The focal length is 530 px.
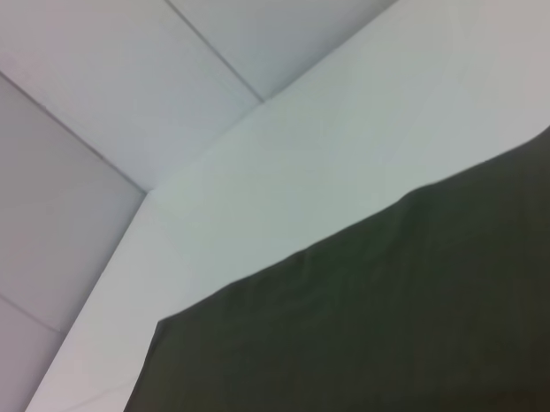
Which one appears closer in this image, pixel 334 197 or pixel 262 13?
pixel 334 197

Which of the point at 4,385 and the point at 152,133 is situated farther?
the point at 152,133

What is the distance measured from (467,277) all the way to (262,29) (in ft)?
2.285

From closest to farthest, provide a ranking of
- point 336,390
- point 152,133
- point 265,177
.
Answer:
point 336,390
point 265,177
point 152,133

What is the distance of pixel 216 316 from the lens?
0.595m

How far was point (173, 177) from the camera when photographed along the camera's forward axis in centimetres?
119.5

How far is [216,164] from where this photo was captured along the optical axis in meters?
1.014

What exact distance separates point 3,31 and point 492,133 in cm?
92.3

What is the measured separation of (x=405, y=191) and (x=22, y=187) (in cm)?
81.6

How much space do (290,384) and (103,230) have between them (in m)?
0.813

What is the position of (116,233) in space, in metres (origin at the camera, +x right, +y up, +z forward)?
(-0.340, -0.060, 1.152)

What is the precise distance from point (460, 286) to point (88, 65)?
0.890 metres

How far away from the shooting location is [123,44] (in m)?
0.993

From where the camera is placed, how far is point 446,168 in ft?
1.509

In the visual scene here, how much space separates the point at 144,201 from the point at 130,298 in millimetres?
413

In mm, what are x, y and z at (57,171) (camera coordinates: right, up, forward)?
(-442, 69, 1101)

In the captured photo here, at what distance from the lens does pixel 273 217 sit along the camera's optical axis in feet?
2.150

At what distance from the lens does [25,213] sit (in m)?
1.020

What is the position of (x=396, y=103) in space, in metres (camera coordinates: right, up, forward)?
(0.139, 0.118, 0.615)

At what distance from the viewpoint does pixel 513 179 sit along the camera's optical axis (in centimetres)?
38.9

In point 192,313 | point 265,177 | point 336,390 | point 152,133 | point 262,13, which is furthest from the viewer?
point 152,133

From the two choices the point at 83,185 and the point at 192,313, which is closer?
the point at 192,313

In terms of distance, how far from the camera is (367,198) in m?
0.522
